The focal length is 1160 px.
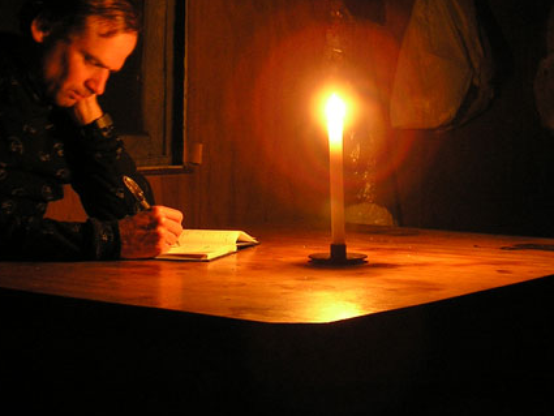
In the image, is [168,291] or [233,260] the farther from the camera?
[233,260]

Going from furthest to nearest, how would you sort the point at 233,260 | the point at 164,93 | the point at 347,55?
the point at 347,55 → the point at 164,93 → the point at 233,260

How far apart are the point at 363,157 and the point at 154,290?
261 cm

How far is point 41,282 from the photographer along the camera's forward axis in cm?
197

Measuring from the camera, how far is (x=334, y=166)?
220cm

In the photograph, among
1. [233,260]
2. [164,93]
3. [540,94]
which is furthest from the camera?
[540,94]

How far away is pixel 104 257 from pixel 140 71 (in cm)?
128

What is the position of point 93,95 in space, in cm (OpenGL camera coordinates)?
(-44, 27, -278)

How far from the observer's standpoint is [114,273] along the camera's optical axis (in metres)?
2.12

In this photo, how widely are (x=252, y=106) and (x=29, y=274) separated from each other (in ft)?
6.25

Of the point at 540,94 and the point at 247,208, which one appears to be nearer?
the point at 247,208

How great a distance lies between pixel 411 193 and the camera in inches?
190

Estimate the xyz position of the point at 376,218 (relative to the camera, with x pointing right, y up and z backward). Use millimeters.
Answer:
(357, -38, -4163)

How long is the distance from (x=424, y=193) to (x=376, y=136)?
517 millimetres

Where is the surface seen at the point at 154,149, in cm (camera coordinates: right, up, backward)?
(-37, 18, -355)

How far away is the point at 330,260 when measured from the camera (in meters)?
2.30

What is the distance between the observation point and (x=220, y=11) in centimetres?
374

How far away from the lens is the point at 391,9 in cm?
454

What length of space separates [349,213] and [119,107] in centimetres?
100

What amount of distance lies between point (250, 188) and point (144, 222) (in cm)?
158

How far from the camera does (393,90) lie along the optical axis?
4511mm

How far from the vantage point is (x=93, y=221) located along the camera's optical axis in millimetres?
2333

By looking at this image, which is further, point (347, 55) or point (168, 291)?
point (347, 55)
